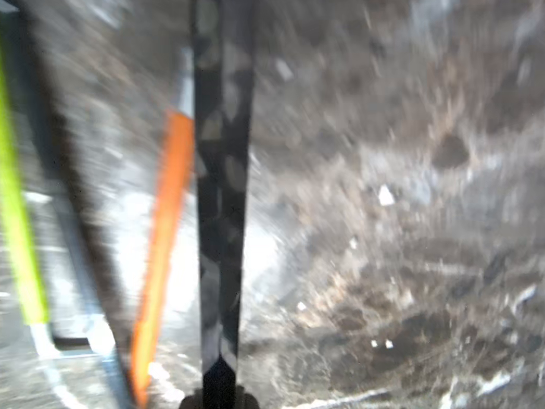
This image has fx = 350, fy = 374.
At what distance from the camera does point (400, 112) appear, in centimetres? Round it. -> 15 centimetres
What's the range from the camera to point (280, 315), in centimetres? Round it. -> 18 centimetres
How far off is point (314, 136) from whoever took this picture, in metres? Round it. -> 0.15 metres
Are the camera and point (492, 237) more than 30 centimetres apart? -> No
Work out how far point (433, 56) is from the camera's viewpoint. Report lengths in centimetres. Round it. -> 15 centimetres
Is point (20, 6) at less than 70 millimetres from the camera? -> No
